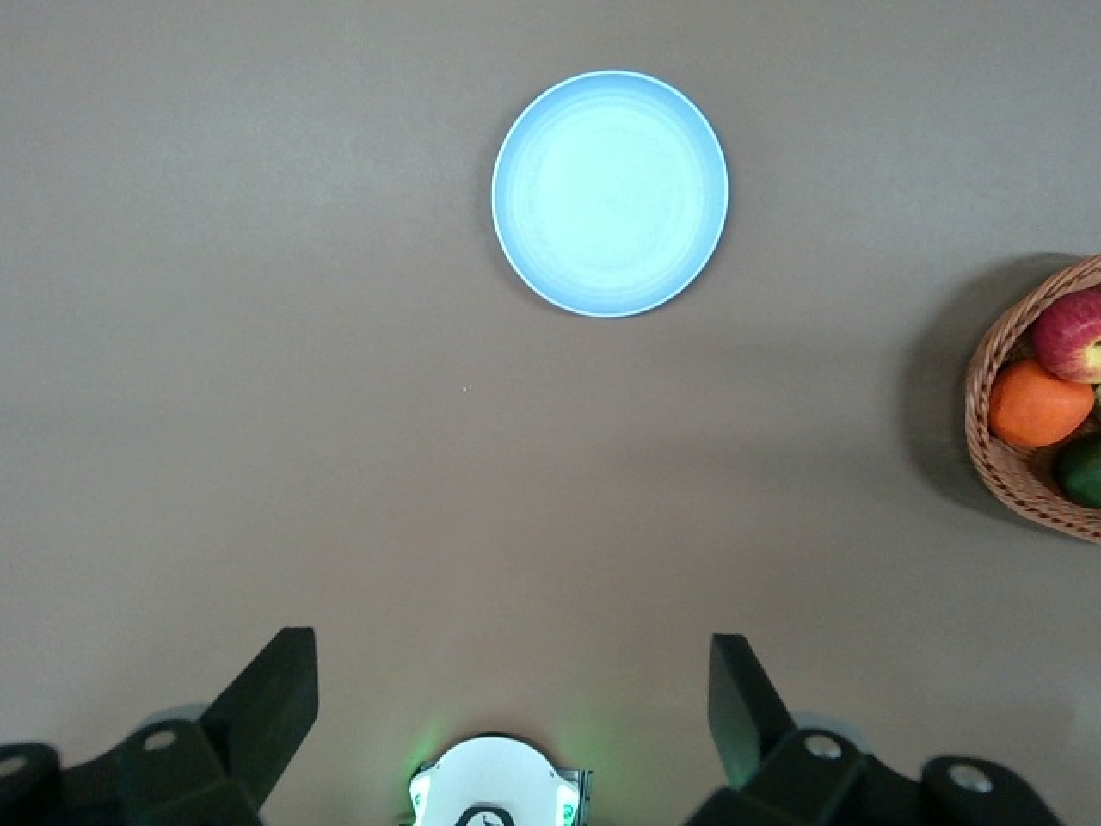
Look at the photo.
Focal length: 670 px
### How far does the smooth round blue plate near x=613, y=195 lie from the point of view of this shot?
Maybe 575 mm.

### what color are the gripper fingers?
They're black.

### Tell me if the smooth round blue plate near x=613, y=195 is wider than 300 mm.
no

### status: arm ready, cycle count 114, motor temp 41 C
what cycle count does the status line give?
114 cycles

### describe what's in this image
A wrist camera view of a grey-brown surface with a round plate near the top, part of a woven fruit basket at the right edge, and two dark gripper fingers at the bottom with a white rounded device between them.

